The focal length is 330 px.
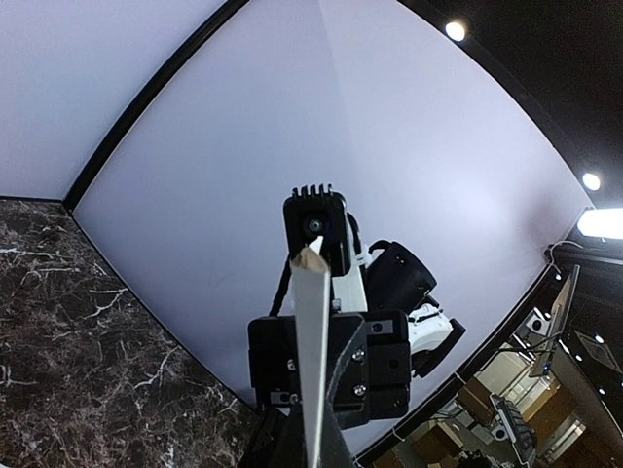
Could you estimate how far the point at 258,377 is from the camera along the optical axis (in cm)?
19.9

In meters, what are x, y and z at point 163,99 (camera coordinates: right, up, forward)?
(-0.353, 0.341, 0.746)

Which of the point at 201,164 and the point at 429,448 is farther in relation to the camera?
the point at 429,448

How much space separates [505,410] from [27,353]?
84.2 centimetres

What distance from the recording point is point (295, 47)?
0.703m

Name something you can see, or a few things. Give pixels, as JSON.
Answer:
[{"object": "letter", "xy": [311, 331]}]

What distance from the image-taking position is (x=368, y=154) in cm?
69.0

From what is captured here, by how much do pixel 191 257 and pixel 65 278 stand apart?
29.3 cm

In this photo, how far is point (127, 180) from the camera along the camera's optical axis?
0.760 metres

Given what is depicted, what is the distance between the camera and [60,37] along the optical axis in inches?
16.28

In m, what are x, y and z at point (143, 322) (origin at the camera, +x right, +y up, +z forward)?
(-0.334, -0.181, 0.630)

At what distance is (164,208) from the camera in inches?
29.43

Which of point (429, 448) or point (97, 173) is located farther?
point (429, 448)

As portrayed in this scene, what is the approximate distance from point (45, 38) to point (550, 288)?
3.815 feet

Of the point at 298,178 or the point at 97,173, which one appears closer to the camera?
the point at 298,178

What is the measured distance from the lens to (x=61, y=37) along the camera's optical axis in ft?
1.363

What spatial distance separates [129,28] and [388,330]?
28.31 inches

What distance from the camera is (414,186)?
68.0 centimetres
